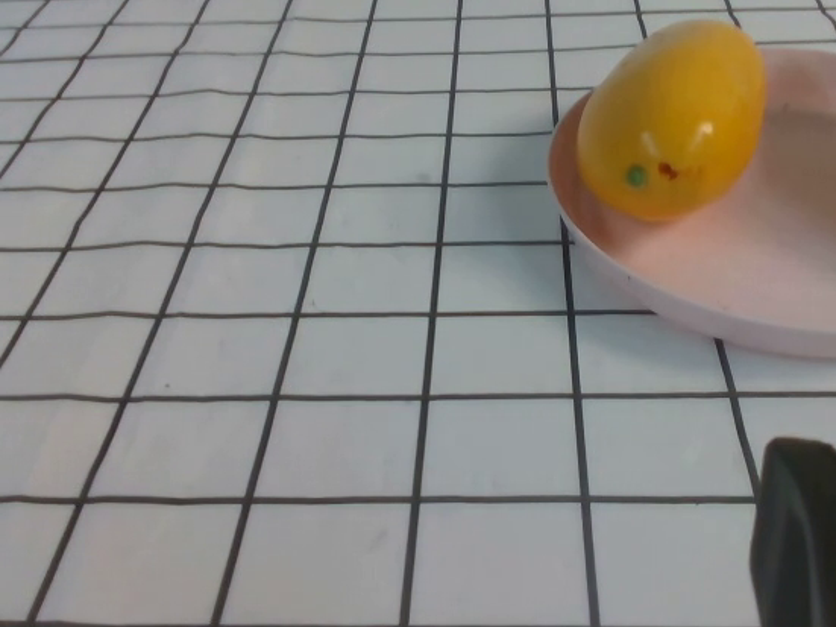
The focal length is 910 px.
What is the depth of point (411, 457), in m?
0.274
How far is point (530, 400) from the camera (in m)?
0.288
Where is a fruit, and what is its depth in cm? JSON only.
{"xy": [669, 129], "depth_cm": 29.8}
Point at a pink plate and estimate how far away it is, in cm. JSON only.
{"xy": [810, 263], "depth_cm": 32.8}
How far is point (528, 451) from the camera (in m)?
0.273
